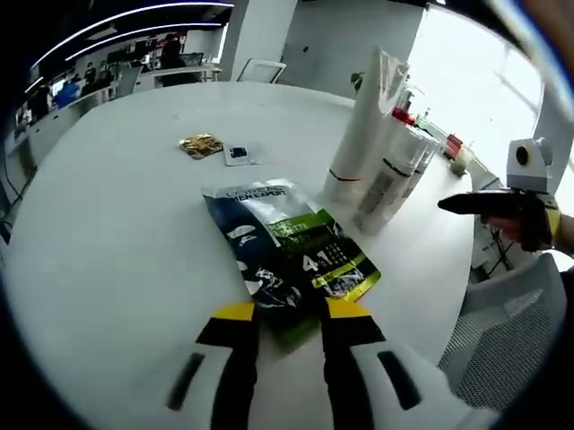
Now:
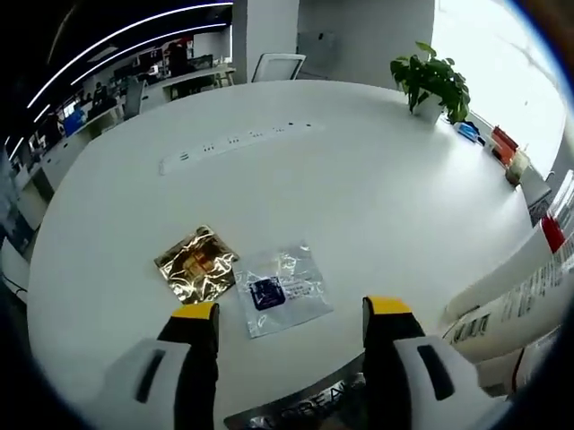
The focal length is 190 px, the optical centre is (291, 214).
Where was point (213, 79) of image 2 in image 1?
[200, 77]
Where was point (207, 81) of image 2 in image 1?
[193, 79]
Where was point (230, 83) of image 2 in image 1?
[216, 81]
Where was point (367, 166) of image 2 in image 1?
[306, 128]
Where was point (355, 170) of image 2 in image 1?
[297, 128]
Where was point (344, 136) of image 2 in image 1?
[296, 115]
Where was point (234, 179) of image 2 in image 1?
[225, 122]
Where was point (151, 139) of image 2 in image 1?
[161, 104]
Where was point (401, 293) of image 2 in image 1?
[313, 168]
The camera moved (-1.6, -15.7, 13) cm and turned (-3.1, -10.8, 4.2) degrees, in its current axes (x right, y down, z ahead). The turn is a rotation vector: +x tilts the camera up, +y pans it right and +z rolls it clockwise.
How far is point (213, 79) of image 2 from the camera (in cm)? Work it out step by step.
In image 1: (200, 77)
Lens distortion: too large to triangulate
Depth: about 218.3 cm
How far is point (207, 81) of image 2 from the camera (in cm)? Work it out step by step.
In image 1: (193, 79)
Lens distortion: too large to triangulate
Depth: about 217.0 cm
